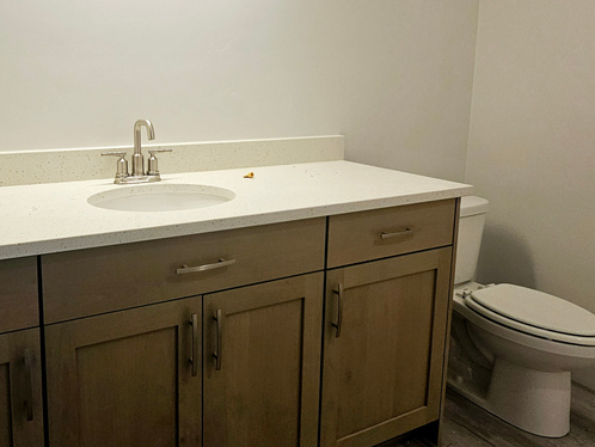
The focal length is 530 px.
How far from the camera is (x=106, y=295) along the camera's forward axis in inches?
44.0

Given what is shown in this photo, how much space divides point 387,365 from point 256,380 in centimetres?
48

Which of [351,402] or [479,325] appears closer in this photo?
[351,402]

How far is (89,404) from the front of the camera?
1.15 meters

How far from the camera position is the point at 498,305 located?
2093 mm

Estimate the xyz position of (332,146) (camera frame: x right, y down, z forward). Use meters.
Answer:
(0.12, -0.31, 2.15)

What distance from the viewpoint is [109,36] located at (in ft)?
5.04

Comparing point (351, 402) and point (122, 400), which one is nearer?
point (122, 400)

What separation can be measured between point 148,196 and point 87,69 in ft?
1.45

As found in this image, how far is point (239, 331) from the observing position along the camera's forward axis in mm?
1375

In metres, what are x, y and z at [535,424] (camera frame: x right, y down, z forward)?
(0.78, 0.67, 2.13)

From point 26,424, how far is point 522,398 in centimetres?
170

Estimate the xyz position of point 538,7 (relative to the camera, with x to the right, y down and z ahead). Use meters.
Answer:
(0.97, -0.92, 2.38)

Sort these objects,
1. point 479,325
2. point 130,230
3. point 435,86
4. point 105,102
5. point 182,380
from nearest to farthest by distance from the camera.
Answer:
point 130,230 < point 182,380 < point 105,102 < point 479,325 < point 435,86

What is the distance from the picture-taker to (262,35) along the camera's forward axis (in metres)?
1.88

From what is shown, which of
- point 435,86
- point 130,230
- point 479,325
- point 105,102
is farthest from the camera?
point 435,86

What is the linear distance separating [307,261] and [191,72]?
2.54ft

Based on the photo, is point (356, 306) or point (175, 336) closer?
point (175, 336)

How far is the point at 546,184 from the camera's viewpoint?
2.48m

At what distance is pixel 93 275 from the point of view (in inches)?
42.8

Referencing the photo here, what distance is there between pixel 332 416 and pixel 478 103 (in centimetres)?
167

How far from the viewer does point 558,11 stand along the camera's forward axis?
2324 mm

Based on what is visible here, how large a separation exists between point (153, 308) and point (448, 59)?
6.24 ft
